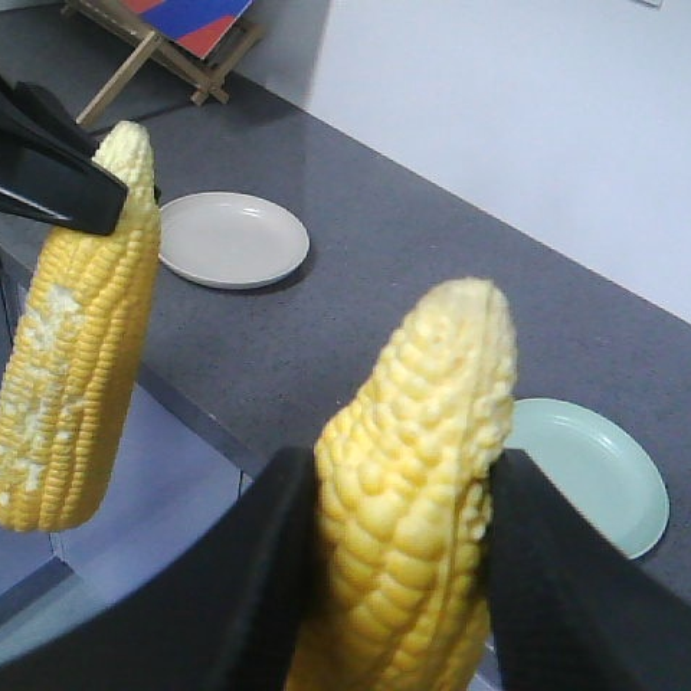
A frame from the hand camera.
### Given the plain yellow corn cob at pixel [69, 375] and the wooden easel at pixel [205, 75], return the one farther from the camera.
The wooden easel is farther.

